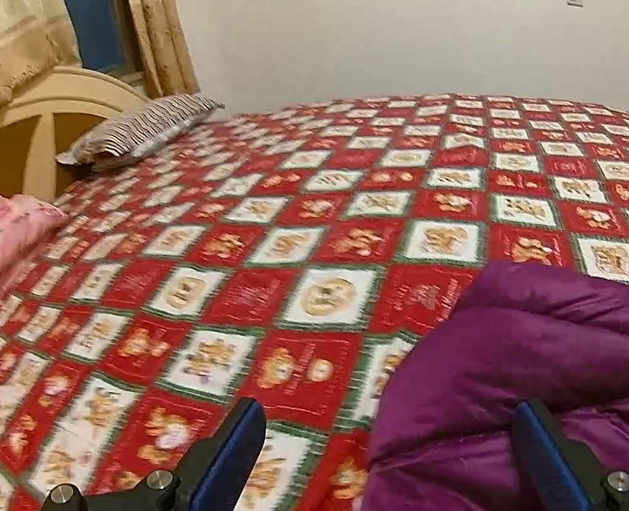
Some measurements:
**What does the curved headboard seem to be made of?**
Wood

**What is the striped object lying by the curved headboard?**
It is a pillow.

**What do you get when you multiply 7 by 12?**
84

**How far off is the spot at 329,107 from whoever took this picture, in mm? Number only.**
972

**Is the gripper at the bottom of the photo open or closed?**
The gripper is open.

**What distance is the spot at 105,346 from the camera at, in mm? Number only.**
335

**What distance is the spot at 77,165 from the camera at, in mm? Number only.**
1033

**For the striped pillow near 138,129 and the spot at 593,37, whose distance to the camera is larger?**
spot at 593,37

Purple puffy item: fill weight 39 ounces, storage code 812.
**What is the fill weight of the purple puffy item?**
Its fill weight is 39 ounces.

